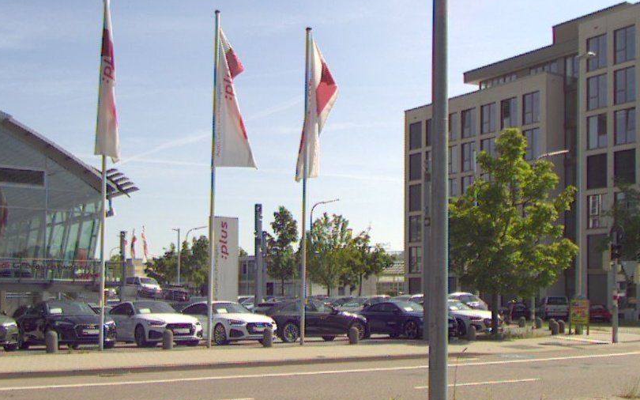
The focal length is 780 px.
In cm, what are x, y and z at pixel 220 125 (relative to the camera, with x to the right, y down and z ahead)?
(-273, -194, 2116)

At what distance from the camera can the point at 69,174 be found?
127 feet

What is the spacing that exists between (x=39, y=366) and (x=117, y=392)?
4498 mm

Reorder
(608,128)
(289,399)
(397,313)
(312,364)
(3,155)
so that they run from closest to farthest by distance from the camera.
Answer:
(289,399) < (312,364) < (397,313) < (3,155) < (608,128)

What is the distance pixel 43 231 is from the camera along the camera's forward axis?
35908 millimetres

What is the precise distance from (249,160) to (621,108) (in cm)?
6039

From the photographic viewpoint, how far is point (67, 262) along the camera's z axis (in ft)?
116

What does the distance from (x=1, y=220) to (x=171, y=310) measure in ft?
113

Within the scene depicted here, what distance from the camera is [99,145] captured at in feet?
61.7

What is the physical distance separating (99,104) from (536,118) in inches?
2646

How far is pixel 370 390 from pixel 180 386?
2.79 meters

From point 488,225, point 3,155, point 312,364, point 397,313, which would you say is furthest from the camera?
point 3,155

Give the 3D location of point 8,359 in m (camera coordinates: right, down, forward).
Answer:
(-6.09, 2.96, 14.44)

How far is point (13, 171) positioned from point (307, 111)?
2559 centimetres

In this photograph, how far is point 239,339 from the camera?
21443mm

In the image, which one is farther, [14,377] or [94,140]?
[94,140]

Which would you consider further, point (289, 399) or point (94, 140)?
point (94, 140)

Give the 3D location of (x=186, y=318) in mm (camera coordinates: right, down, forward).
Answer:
(-3864, 3241, 21888)

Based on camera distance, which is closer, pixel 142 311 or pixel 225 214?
pixel 142 311

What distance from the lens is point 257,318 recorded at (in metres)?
23.4

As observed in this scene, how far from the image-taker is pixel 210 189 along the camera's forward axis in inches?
814

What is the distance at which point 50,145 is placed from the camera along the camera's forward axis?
36487 mm

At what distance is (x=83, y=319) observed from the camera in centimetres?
1993
